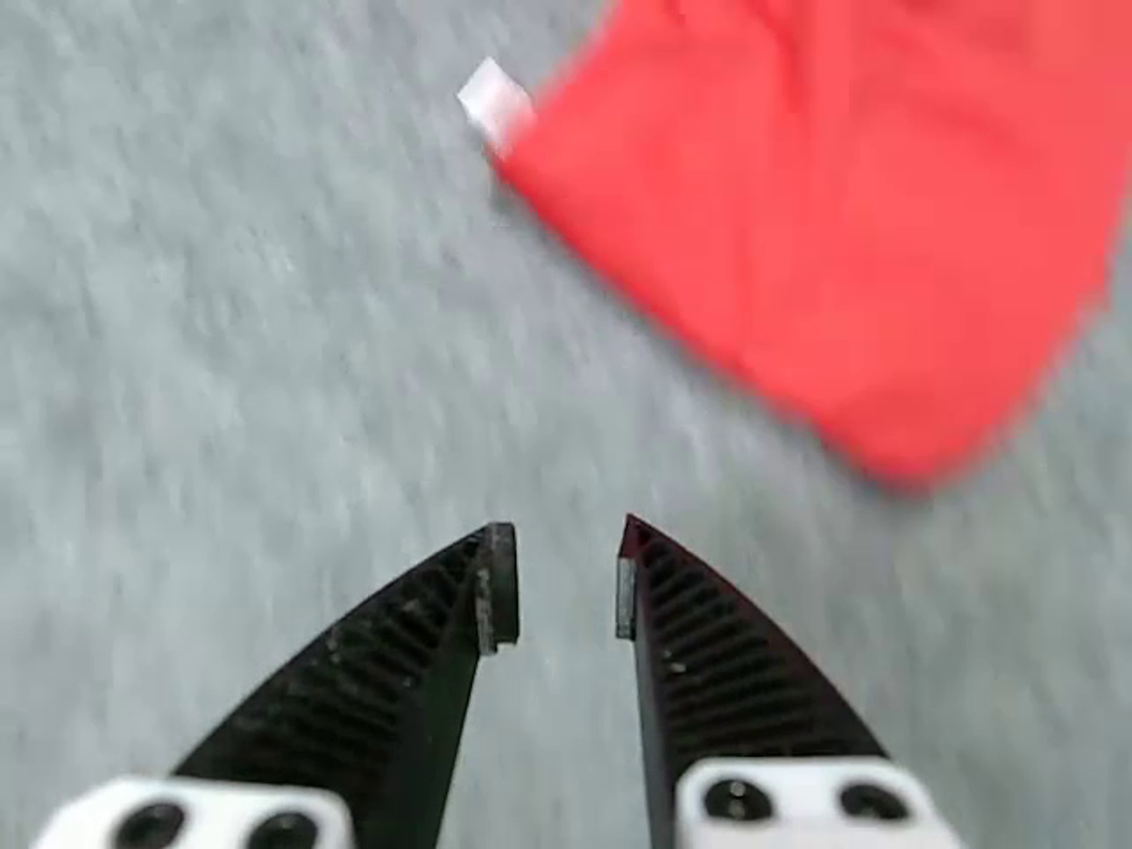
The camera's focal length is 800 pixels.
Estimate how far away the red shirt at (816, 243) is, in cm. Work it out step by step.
Actual size ≈ 14.3 cm
Edge pixels: (566, 243), (1115, 243)
Size in the image = 1115 - 566 = 549 px
Depth = focal length * actual size / size in the image = 800 * 14.3 / 549 = 20.8 cm
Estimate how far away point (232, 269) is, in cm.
21.3
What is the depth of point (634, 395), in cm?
21.5
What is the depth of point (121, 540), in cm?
20.7
